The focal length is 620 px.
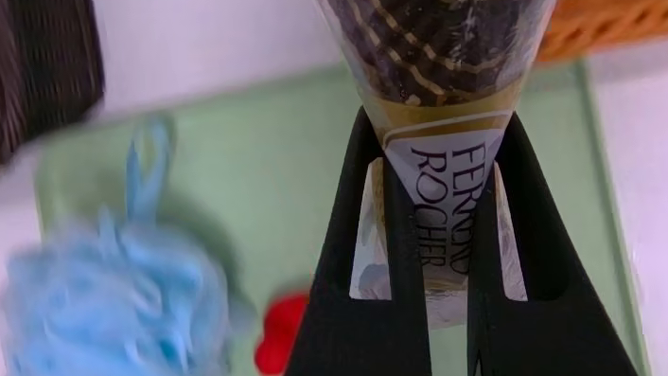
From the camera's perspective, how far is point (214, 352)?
358 millimetres

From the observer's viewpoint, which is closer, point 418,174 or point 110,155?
point 418,174

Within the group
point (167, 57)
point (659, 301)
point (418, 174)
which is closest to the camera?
point (418, 174)

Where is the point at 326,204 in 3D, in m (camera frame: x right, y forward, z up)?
(-0.004, 0.375, -0.009)

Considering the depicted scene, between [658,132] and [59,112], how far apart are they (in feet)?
1.16

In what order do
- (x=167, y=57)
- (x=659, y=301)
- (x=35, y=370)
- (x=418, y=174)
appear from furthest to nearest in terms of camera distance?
(x=167, y=57)
(x=35, y=370)
(x=659, y=301)
(x=418, y=174)

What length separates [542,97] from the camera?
1.049ft

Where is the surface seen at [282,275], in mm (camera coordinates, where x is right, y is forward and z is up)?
(-31, 391, -53)

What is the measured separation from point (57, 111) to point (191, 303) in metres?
0.15

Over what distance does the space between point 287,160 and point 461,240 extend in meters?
0.29

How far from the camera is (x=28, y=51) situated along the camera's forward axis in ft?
1.18

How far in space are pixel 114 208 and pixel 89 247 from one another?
0.10m

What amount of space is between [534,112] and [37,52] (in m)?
0.29

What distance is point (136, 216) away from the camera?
41.6 centimetres

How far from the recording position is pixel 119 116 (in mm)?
428

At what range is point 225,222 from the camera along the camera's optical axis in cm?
40.4

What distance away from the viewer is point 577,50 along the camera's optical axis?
0.756 ft

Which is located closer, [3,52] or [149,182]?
[3,52]

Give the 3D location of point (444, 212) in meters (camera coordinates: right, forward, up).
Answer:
(0.017, 0.094, -0.004)

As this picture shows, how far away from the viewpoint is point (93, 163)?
0.45m

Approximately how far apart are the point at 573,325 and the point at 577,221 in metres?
0.26

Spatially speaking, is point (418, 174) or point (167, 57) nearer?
point (418, 174)

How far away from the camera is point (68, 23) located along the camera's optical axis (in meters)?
0.41
